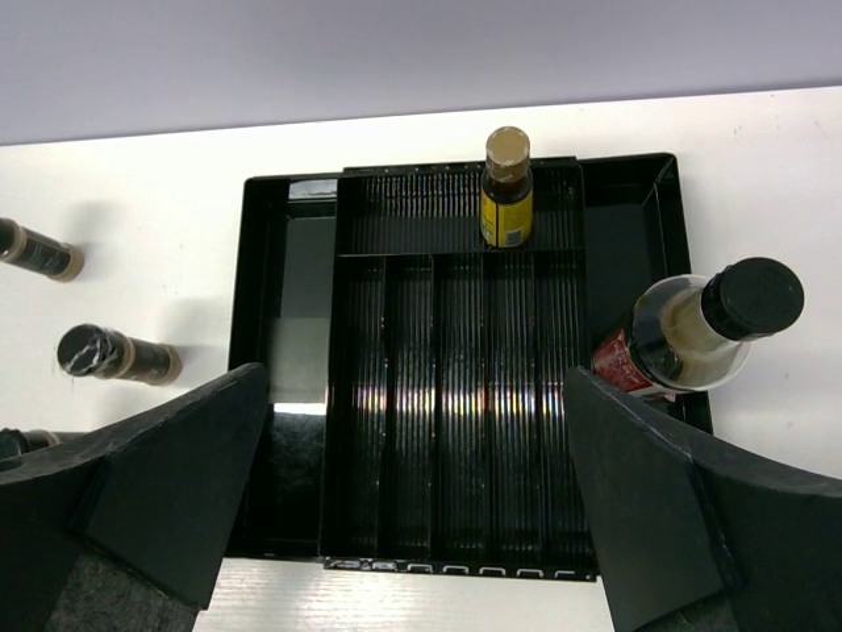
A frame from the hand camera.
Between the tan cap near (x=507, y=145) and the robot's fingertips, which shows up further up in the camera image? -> The tan cap near (x=507, y=145).
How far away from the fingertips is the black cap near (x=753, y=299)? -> 14.3 centimeters.
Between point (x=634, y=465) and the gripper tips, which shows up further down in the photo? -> Point (x=634, y=465).
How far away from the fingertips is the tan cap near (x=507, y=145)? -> 22.6 centimeters.
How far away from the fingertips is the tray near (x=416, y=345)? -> 31.4 centimeters.
